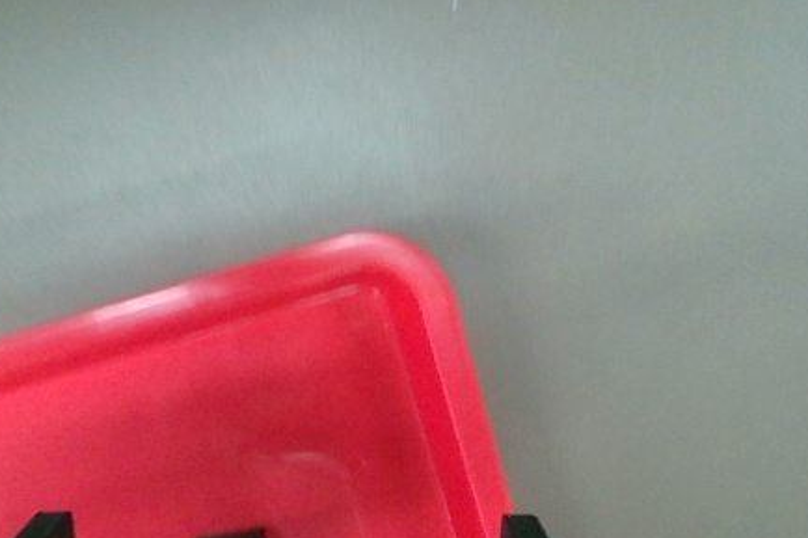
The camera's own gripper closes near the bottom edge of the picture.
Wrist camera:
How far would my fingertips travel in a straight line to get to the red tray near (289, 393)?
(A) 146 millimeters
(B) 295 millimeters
A
